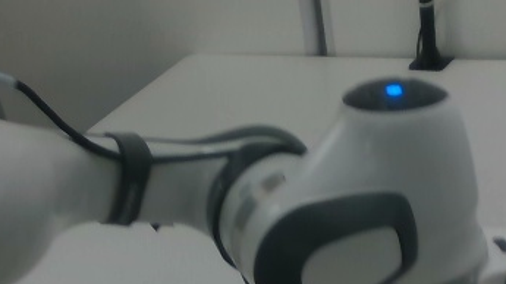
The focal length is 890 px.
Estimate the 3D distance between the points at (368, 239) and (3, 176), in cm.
22.6
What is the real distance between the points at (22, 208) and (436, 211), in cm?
26.6
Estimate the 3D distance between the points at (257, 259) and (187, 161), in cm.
11.4
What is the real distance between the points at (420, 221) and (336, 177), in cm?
6.8
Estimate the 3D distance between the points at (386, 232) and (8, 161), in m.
0.236
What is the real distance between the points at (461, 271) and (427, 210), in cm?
6.1
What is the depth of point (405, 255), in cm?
58.2
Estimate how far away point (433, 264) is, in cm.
61.0
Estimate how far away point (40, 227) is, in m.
0.514
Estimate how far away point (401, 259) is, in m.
0.579
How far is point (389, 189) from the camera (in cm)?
57.2
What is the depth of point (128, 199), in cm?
63.0
